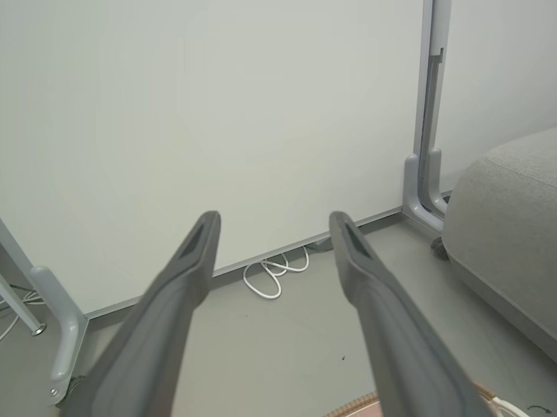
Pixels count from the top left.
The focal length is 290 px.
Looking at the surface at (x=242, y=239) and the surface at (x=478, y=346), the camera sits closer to the surface at (x=478, y=346).
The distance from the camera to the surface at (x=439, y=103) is 72.5 centimetres.
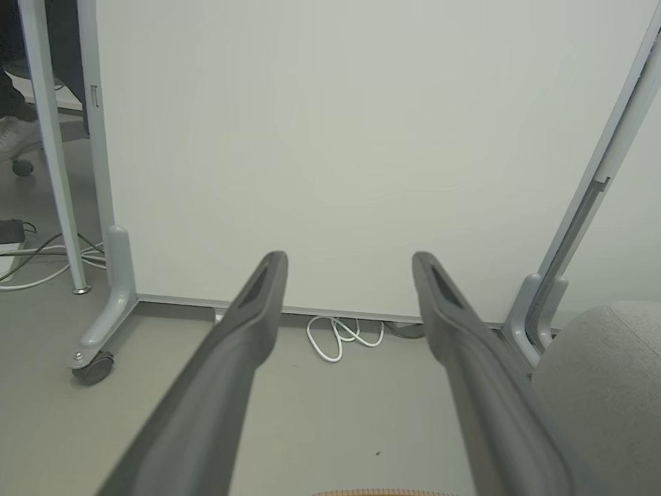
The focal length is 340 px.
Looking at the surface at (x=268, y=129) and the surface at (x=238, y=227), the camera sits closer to the surface at (x=268, y=129).
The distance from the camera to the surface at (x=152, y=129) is 62.7 centimetres.
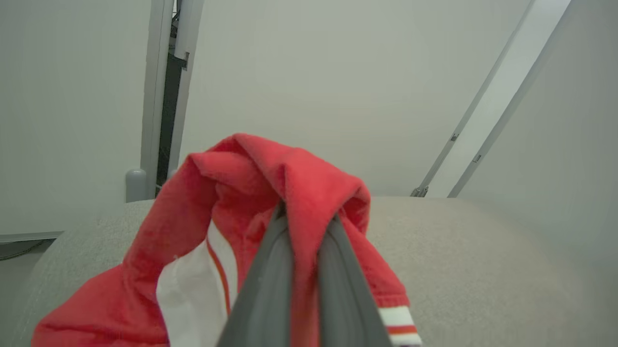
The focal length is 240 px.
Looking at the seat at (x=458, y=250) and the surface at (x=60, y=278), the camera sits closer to the surface at (x=60, y=278).
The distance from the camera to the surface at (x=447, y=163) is 107.8 centimetres.
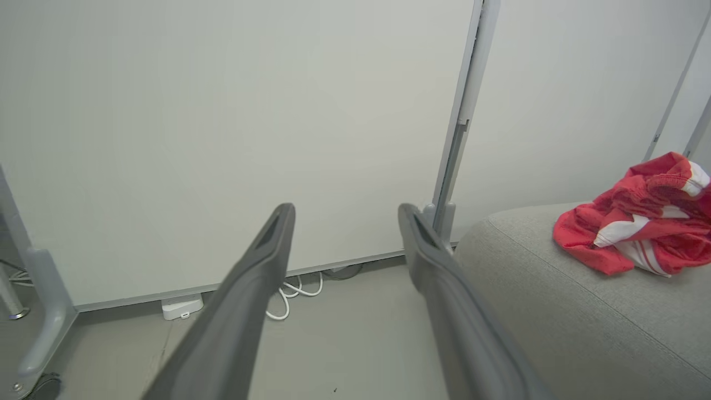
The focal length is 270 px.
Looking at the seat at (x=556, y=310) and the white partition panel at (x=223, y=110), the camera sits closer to the seat.
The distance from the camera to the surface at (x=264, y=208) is 65.2 centimetres.
